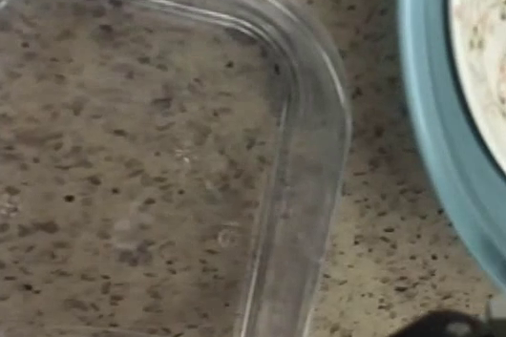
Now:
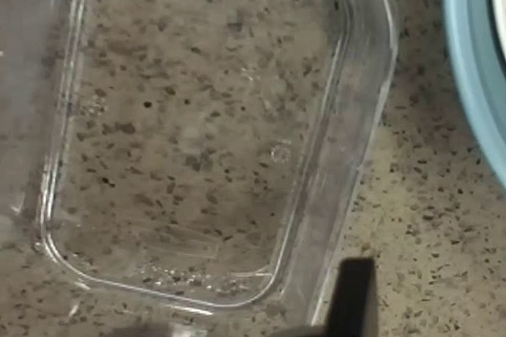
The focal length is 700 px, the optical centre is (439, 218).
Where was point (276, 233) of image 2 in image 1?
[232, 324]
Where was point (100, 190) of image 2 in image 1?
[23, 298]
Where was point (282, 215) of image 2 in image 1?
[237, 304]
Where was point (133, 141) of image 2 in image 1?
[56, 241]
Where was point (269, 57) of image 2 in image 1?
[206, 133]
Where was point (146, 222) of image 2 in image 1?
[81, 329]
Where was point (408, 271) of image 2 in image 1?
out of view
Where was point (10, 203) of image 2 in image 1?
out of view
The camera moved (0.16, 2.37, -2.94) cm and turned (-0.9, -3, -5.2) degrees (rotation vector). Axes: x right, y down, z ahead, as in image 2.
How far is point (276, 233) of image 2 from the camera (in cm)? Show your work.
In image 1: (232, 324)
Lens distortion: small
Corrected for the turn = (232, 324) rotated by (0.9, 3, 5.2) degrees = (264, 294)
Shift in y = 294 − 233 = 61 px
Pixels from centre = 294 − 218 = 76 px
Depth = (focal length × move down − pixels from centre × move ahead) / shift = (700 × 2.37 − 76 × (-2.94)) / 61 = (1659 − (-223.44)) / 61 = 1882.44 / 61 = 30.9 cm
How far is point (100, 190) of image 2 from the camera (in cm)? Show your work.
In image 1: (23, 298)
Lens distortion: small
Corrected for the turn = (23, 298) rotated by (0.9, 3, 5.2) degrees = (67, 250)
Shift in y = 250 − 190 = 60 px
Pixels from centre = 250 − 218 = 32 px
Depth = (focal length × move down − pixels from centre × move ahead) / shift = (700 × 2.37 − 32 × (-2.94)) / 60 = (1659 − (-94.08)) / 60 = 1753.08 / 60 = 29.2 cm
